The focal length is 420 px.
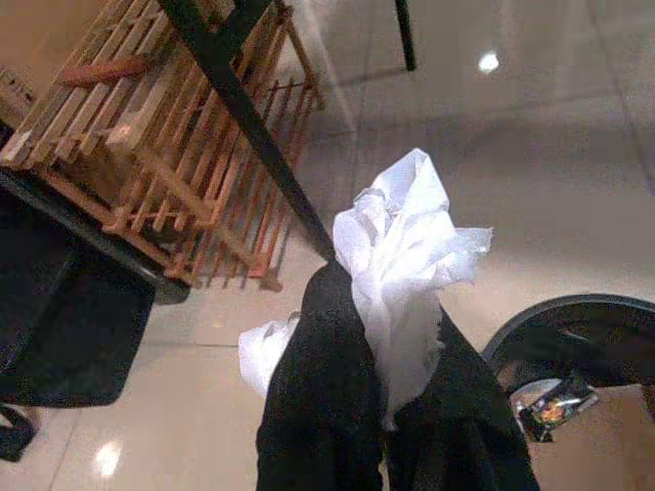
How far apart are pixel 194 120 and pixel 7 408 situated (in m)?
0.698

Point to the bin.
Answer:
[573,307]

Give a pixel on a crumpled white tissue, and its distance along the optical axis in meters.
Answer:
(405, 255), 0.071 meters

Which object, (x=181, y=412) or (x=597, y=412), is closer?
(x=597, y=412)

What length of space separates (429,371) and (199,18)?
486 millimetres

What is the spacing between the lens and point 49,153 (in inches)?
22.28

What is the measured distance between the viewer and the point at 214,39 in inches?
18.41

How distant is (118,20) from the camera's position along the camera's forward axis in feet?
2.302

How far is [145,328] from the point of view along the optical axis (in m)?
0.890

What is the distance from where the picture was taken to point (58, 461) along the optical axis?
31.45 inches

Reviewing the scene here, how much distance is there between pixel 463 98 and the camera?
3.095 feet

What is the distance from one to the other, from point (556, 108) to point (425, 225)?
3.140ft

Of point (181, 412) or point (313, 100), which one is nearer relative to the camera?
point (181, 412)

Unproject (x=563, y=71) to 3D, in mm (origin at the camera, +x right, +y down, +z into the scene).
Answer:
(512, -390, 904)

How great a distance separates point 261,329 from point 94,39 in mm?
773

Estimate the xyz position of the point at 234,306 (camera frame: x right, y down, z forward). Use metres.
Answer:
(-0.199, 0.122, 0.849)

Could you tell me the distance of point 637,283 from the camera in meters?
0.648

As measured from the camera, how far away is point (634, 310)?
0.409 metres

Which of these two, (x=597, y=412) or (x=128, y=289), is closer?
(x=597, y=412)
